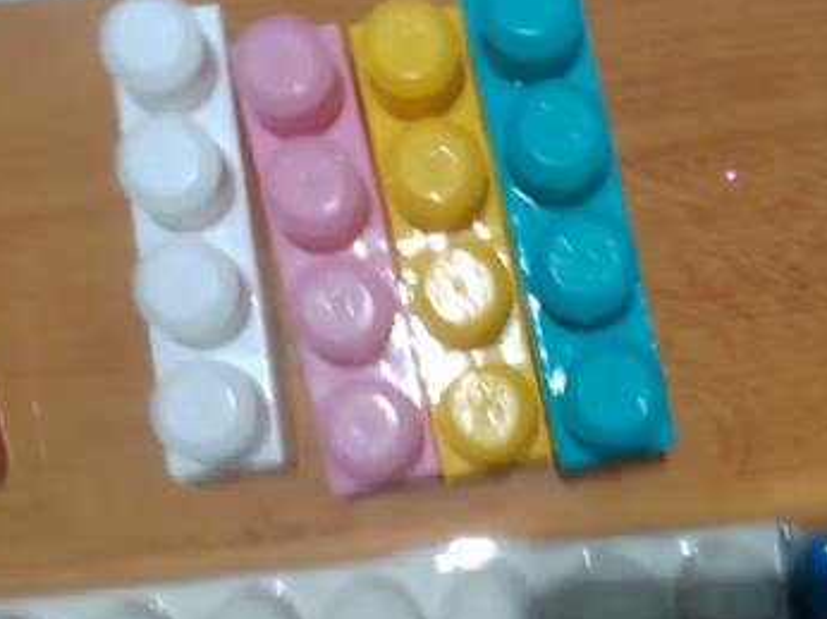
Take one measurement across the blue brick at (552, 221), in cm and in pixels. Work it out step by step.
True size ≈ 3.0 cm
Edge pixels: (513, 230), (625, 206)
Size in the image = √((625 - 513)² + (230 - 206)²) = 115 px
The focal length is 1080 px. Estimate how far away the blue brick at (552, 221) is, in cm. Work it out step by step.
Depth = focal length × true size / size in the image = 1080 × 3.0 / 115 = 28.2 cm
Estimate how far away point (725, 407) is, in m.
0.320
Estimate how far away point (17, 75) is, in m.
0.317
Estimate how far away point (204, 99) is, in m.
0.296
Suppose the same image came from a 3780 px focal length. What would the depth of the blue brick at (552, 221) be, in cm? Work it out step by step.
Depth = focal length × true size / size in the image = 3780 × 3.0 / 115 = 98.6 cm
